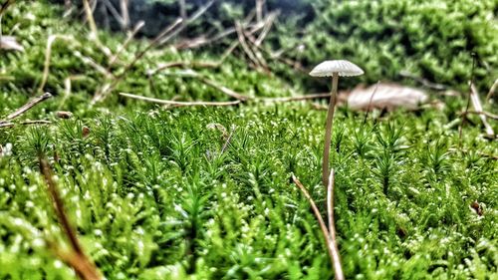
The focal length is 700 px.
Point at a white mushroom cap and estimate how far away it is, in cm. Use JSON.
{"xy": [336, 69], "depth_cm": 24.0}
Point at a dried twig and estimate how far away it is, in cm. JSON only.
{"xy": [178, 103], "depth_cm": 34.8}
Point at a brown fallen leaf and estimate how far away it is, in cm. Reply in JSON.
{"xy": [385, 97], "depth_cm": 43.0}
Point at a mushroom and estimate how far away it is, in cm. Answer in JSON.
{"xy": [335, 74], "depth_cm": 24.8}
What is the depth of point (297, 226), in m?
0.241
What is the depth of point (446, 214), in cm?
25.7
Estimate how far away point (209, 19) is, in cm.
52.5
